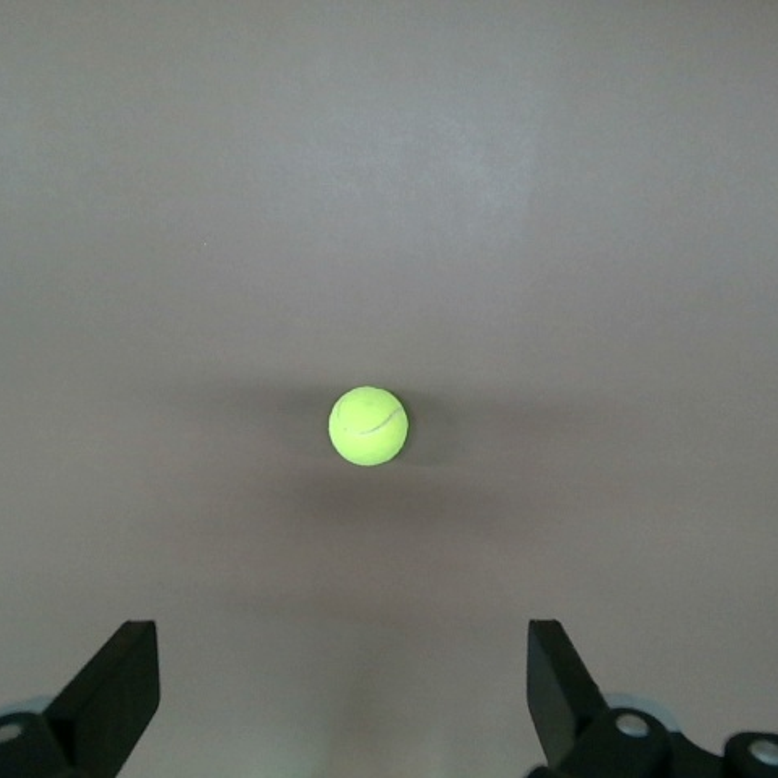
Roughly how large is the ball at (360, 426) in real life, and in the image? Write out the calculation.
Real span ~ 6.6 cm
Endpoints: (328, 426), (409, 426)
Span in the image = 409 - 328 = 81 px
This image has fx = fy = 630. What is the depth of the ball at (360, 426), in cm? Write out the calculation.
Distance from the camera = focal length * real span / span in the image = 630 * 6.6 / 81 = 51.3 cm
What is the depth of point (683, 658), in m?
0.592
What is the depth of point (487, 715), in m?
0.619
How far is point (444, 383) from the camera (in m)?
0.545
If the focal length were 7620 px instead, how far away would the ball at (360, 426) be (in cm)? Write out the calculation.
Distance from the camera = focal length * real span / span in the image = 7620 * 6.6 / 81 = 620.9 cm
